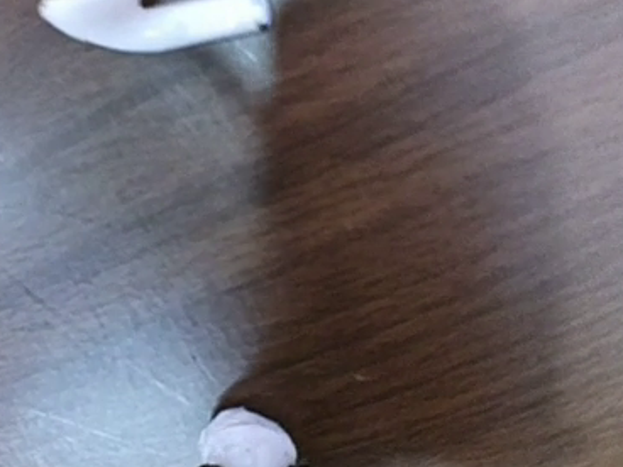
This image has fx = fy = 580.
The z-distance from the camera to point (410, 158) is 8.8 centimeters.
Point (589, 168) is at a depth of 8.6 centimeters.
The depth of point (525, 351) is 9.6 centimeters.
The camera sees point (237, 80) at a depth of 8.5 centimeters.
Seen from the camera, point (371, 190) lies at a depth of 8.9 centimeters.
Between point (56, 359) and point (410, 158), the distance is 7.5 centimeters.
